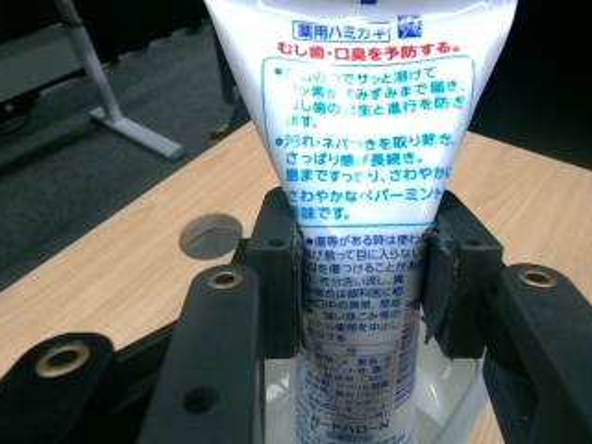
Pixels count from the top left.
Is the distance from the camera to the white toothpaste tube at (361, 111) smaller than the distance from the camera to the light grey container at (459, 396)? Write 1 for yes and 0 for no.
1
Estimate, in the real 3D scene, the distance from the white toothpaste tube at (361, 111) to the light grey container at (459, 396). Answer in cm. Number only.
19.3
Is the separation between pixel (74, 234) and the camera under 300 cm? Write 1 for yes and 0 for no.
1
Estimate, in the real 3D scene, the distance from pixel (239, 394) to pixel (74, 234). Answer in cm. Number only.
135.1
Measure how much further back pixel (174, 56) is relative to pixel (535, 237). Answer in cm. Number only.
178.2
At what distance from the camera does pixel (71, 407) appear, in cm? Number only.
5.3
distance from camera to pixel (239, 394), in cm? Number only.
5.2
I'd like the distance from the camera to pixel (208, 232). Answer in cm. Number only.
33.2
